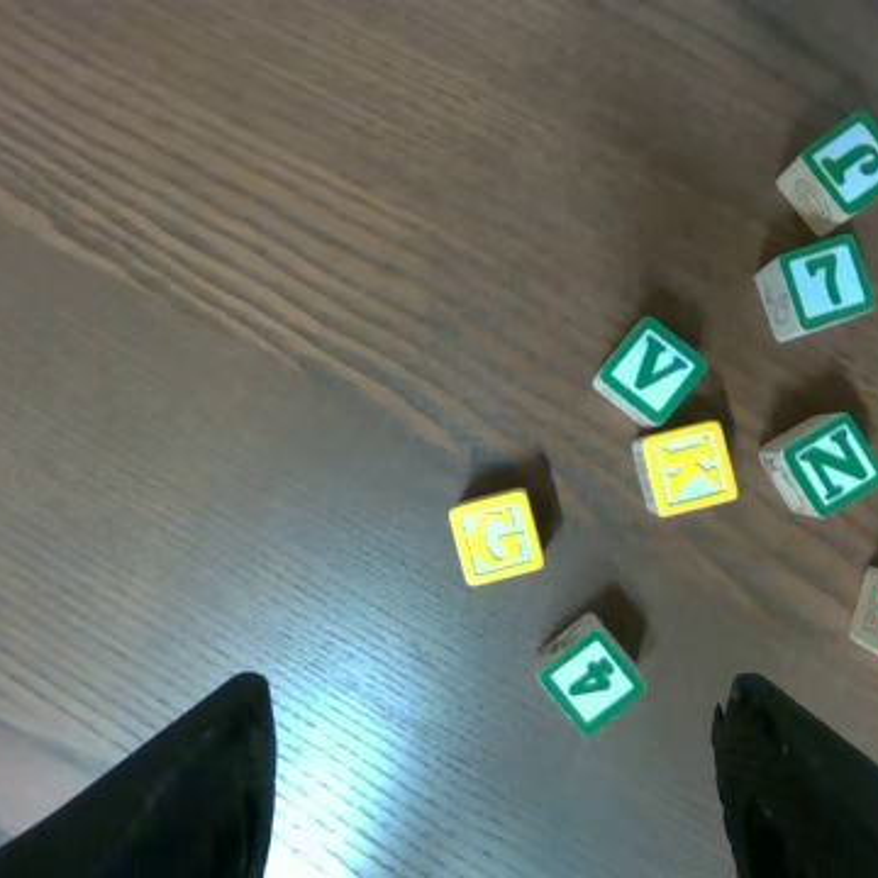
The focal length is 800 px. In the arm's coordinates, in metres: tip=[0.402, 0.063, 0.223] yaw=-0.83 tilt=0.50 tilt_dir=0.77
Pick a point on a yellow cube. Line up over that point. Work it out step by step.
Yellow cube: pixel (491, 523)
Where the gripper would land: (493, 553)
Error right in the image ≈ -0.001 m
Error up in the image ≈ 0.012 m
Image right, in the arm's axes = (cos(yaw), sin(yaw)) = (cos(-0.83), sin(-0.83)) = (0.675, -0.738)
Image up, in the arm's axes = (-sin(yaw), cos(yaw)) = (0.738, 0.675)
Move = error right × image right + error up × image up = -0.001 × (0.675, -0.738) + 0.012 × (0.738, 0.675) = (0.008, 0.009) m
New position = tip + move = (0.402, 0.063) + (0.008, 0.009) = (0.410, 0.072) m
Distance to move = √(0.008² + 0.009²) = 0.012 m
Lined up already (within 0.02 m)? 0.012 < 0.02, so yes
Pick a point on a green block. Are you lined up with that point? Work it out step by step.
Green block: pixel (654, 369)
Where the gripper would land: (493, 553)
Error right in the image ≈ 0.059 m
Error up in the image ≈ 0.069 m
Image right, in the arm's axes = (cos(yaw), sin(yaw)) = (cos(-0.83), sin(-0.83)) = (0.675, -0.738)
Image up, in the arm's axes = (-sin(yaw), cos(yaw)) = (0.738, 0.675)
Move = error right × image right + error up × image up = 0.059 × (0.675, -0.738) + 0.069 × (0.738, 0.675) = (0.091, 0.003) m
New position = tip + move = (0.402, 0.063) + (0.091, 0.003) = (0.493, 0.066) m
Distance to move = √(0.091² + 0.003²) = 0.091 m
Lined up (within 0.02 m)? 0.091 ≥ 0.02, so no
